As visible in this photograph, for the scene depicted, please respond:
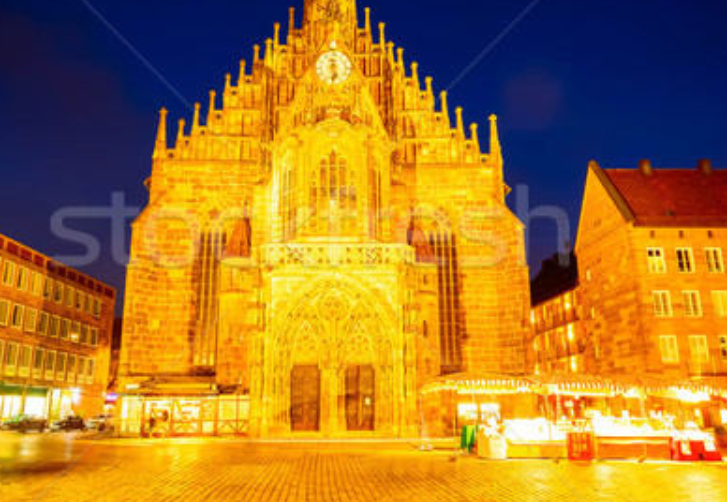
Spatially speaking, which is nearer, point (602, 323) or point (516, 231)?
point (516, 231)

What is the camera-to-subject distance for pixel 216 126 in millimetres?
34127

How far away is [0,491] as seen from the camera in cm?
1080

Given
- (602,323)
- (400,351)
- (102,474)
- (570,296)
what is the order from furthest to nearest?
(570,296), (602,323), (400,351), (102,474)

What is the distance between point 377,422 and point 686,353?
19.0m

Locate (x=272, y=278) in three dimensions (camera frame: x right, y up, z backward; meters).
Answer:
(-4.33, -1.25, -27.96)

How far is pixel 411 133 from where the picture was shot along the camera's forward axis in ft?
116

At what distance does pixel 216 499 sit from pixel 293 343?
1760cm

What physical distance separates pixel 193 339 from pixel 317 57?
17.3 m

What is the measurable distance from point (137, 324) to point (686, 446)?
81.5 ft

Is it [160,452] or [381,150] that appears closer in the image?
[160,452]

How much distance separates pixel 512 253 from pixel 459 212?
3.64 meters

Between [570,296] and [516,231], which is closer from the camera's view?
[516,231]

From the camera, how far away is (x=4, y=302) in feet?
145

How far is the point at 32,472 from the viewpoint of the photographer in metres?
13.7

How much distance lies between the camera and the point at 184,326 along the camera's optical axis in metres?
32.0

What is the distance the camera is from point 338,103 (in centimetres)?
3195

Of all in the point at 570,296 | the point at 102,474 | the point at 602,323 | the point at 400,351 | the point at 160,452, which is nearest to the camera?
the point at 102,474

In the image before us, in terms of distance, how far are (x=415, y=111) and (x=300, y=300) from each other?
14.4m

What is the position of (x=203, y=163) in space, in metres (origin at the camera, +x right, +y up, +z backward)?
(-9.29, 5.06, -33.65)

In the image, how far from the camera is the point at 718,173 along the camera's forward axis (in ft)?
138

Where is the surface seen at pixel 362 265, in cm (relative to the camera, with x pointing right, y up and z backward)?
(-11, -63, -2839)

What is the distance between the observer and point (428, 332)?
3257 centimetres
